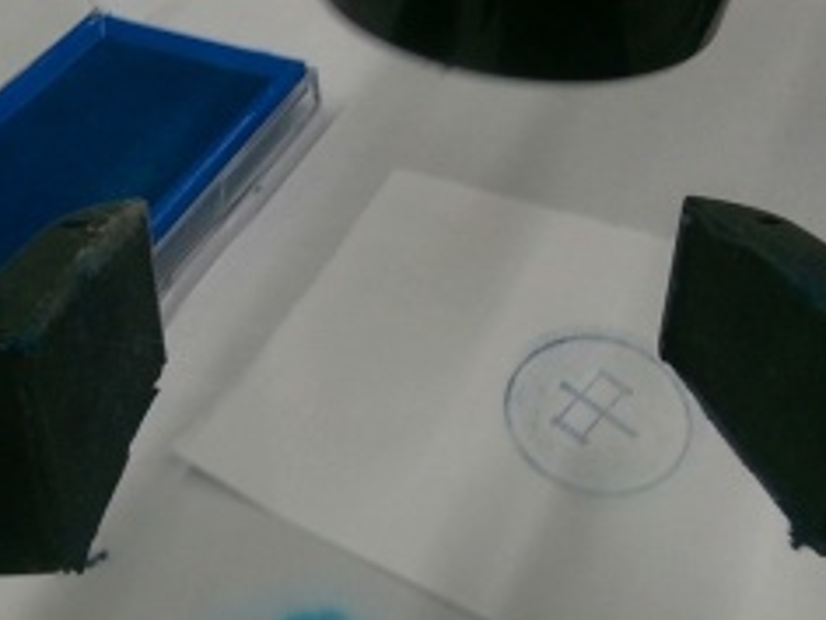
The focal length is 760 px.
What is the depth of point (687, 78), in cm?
23.2
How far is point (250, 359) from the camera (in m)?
0.183
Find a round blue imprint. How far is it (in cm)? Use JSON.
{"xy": [593, 411], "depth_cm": 16.6}
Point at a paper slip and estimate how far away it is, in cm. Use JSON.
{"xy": [474, 404], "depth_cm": 17.0}
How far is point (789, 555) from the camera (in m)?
0.144
